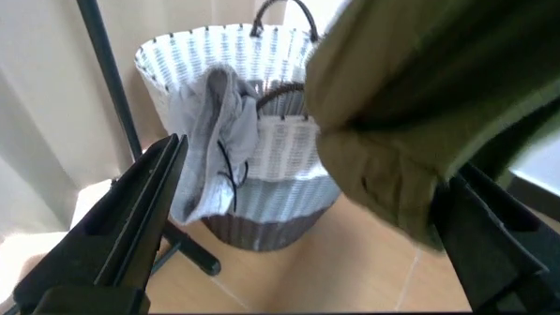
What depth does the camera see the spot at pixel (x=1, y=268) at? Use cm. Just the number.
67.7
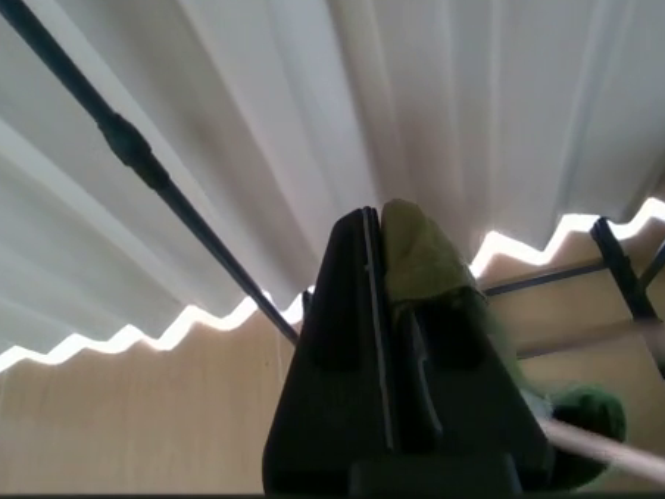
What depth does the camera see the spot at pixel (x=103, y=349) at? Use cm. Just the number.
137.8
